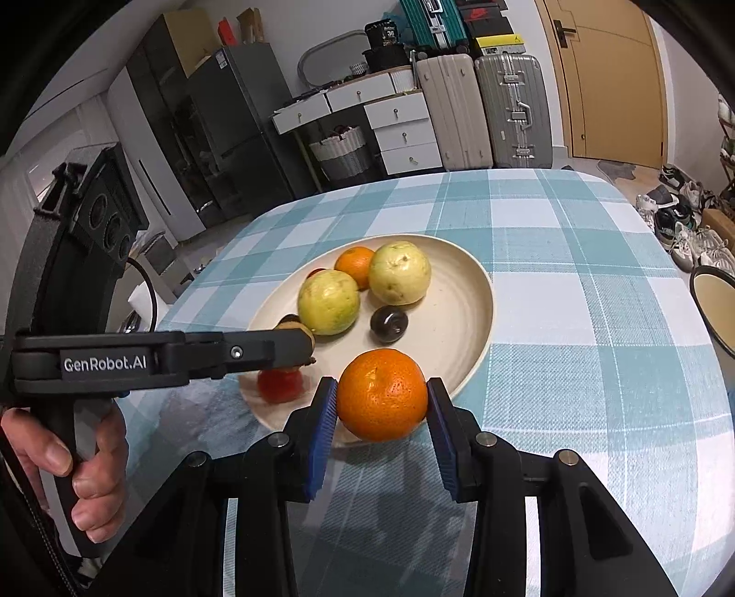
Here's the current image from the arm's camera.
**Question:** Estimate the distance from the camera to pixel (237, 122). (in cm) Answer in a sentence.
**Answer:** In this image, the depth of pixel (237, 122) is roughly 141.8 cm.

**Question:** Estimate the distance from the camera to pixel (570, 343). (in cm) Answer in a sentence.
**Answer:** In this image, the depth of pixel (570, 343) is roughly 15.6 cm.

**Question:** Estimate the distance from the camera to pixel (536, 335). (in cm) Answer in a sentence.
**Answer:** In this image, the depth of pixel (536, 335) is roughly 17.1 cm.

**Question:** Estimate the distance from the camera to pixel (365, 315). (in cm) Answer in a sentence.
**Answer:** In this image, the depth of pixel (365, 315) is roughly 22.7 cm.

**Question:** Estimate the distance from the camera to pixel (458, 481). (in cm) Answer in a sentence.
**Answer:** In this image, the depth of pixel (458, 481) is roughly 6.3 cm.

**Question:** Estimate the distance from the camera to pixel (483, 294). (in cm) Answer in a sentence.
**Answer:** In this image, the depth of pixel (483, 294) is roughly 18.4 cm.

**Question:** Give me the depth of pixel (534, 537). (in cm) Answer in a sentence.
**Answer:** The camera is separated from pixel (534, 537) by 9.0 cm.

